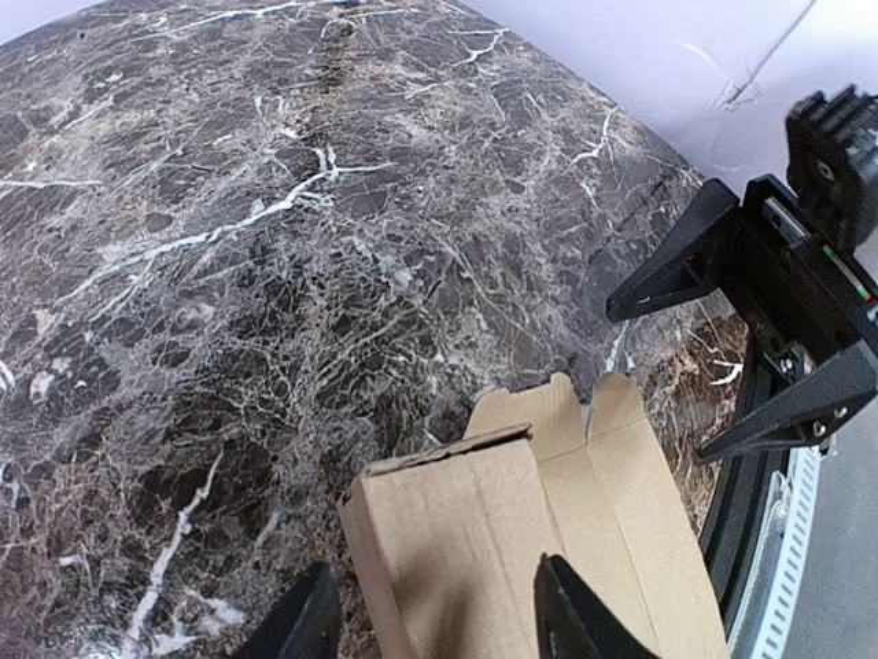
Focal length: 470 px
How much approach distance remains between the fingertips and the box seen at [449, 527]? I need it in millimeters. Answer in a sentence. Along where the gripper points, the separation between its tips and the box is 20 mm.
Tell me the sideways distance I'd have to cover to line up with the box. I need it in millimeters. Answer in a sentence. The side offset from the fingertips to the box works out to 3 mm to the right.
